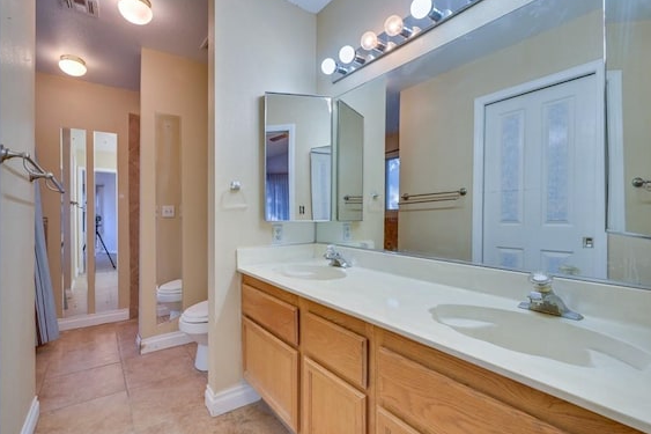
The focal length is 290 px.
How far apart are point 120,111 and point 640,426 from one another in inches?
160

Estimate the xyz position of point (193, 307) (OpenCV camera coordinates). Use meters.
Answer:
(-1.05, 0.72, 2.23)

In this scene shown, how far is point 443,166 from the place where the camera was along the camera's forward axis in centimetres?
137

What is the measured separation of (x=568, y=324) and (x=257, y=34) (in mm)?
2054

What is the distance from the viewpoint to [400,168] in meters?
1.55

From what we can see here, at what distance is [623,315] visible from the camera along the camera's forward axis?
870 mm

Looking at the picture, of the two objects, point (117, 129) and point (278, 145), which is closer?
point (278, 145)

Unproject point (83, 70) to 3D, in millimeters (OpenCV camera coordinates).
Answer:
(-2207, -1337, 2506)

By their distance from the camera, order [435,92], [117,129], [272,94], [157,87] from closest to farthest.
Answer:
[435,92] < [272,94] < [157,87] < [117,129]

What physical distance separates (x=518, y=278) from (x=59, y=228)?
12.4 ft

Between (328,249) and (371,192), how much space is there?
1.41 feet

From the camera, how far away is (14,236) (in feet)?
3.82

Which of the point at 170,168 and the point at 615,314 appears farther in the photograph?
the point at 170,168

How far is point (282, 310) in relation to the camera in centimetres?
134

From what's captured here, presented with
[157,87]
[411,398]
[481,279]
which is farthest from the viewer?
[157,87]

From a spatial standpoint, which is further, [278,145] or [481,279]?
[278,145]

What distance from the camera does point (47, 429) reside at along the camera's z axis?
144cm

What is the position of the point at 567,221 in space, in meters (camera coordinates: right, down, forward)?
(0.81, 0.02, 1.03)

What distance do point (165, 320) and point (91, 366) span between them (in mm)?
585

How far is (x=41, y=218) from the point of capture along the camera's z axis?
7.67 feet

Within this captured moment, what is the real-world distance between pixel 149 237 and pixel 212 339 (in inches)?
49.3

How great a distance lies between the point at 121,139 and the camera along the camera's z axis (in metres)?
3.03

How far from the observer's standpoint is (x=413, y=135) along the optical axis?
150 cm
